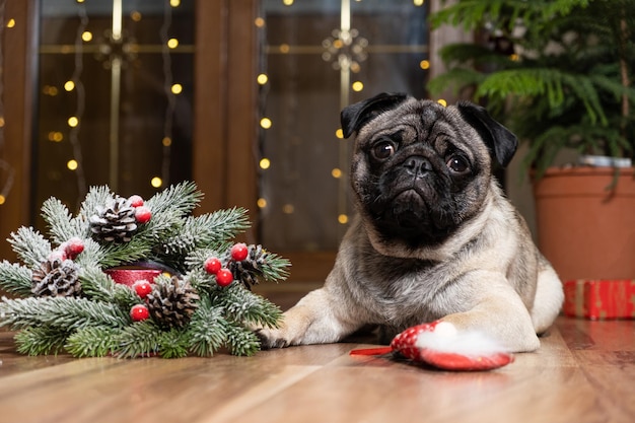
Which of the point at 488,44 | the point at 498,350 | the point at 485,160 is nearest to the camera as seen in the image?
the point at 498,350

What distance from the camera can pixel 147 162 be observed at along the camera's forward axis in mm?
5113

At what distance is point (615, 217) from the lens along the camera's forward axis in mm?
3322

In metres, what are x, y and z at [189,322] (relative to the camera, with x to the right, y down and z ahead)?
(-0.27, 0.24, 1.73)

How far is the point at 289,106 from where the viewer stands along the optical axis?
16.6ft

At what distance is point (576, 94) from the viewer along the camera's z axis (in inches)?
133

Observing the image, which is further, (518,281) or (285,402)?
(518,281)

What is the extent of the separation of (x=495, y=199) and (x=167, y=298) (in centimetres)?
94

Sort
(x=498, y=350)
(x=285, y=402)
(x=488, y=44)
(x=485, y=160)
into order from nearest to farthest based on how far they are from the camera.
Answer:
1. (x=285, y=402)
2. (x=498, y=350)
3. (x=485, y=160)
4. (x=488, y=44)

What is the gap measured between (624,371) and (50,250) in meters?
1.27

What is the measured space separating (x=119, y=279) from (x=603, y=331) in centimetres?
159

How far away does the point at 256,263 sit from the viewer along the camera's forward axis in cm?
179

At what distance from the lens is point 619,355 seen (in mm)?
1961

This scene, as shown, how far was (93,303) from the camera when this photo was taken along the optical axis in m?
1.73

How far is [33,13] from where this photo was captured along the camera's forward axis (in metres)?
4.82

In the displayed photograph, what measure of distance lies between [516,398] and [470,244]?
72 centimetres

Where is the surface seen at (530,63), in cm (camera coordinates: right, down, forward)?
(94, -65, 357)

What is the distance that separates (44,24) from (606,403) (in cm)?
449

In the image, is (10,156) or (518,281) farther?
(10,156)

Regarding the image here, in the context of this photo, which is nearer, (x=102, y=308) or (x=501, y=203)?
(x=102, y=308)

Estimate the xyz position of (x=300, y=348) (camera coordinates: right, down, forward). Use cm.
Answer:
(-4, 33, 194)

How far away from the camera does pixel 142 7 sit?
4988 millimetres

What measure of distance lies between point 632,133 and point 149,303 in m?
2.45
